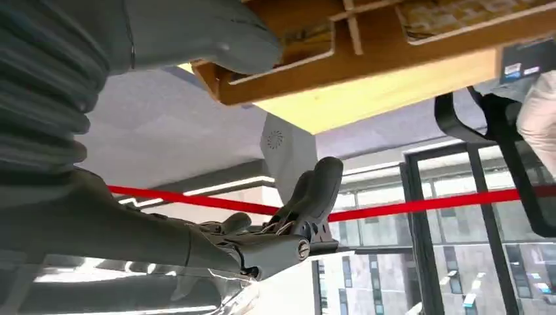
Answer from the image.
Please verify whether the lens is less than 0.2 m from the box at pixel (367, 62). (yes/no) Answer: yes
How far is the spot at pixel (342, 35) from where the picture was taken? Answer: 0.17 m
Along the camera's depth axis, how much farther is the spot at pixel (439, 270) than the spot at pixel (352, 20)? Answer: 2.64 m
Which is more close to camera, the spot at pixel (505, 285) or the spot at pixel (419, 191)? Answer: the spot at pixel (505, 285)
